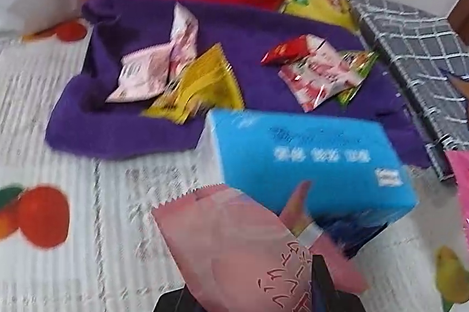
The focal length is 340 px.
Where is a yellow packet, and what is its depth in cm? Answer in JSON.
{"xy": [204, 88], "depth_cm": 25.1}
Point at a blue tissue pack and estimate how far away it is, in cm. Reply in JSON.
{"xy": [308, 160], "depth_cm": 22.7}
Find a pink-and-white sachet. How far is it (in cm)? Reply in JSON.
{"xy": [149, 66], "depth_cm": 27.7}
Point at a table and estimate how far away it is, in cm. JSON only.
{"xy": [5, 292], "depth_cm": 16.7}
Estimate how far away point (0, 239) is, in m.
0.18
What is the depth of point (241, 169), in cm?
20.9
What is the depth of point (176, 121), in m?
0.24
